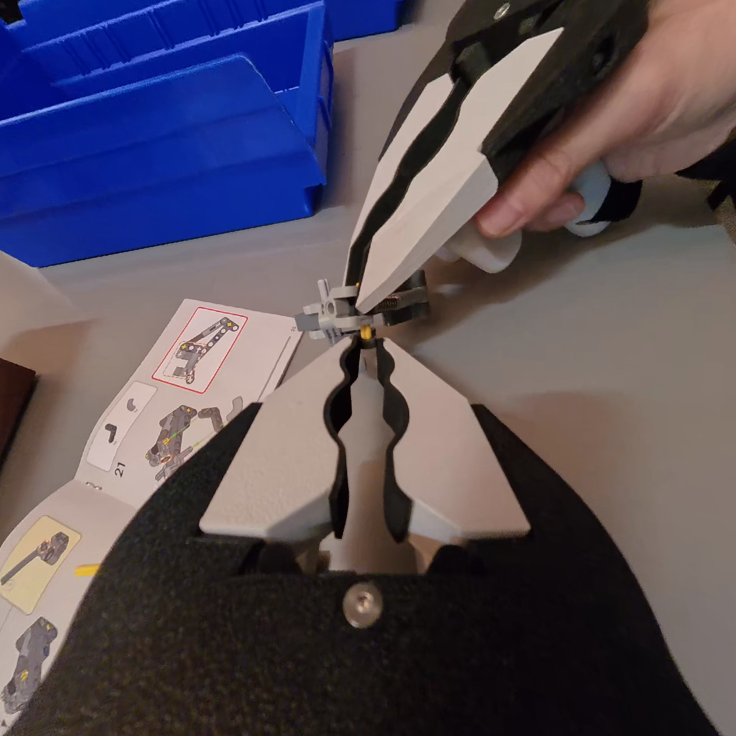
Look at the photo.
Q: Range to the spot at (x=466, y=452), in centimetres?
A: Maybe 8.1 cm.
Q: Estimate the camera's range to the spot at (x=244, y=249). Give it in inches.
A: That's 10.1 in.
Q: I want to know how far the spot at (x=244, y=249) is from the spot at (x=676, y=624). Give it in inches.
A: Close to 12.2 in.
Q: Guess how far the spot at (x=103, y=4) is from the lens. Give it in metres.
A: Maybe 0.291 m.
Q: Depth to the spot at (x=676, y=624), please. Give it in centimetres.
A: 12.1 cm from the camera.
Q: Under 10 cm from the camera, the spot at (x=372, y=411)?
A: no
